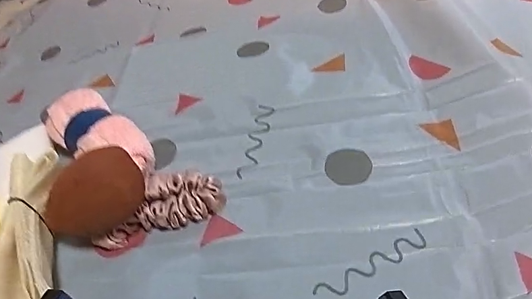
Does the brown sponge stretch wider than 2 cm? yep
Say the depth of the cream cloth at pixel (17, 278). approximately 21.3 cm
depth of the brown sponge approximately 22.6 cm
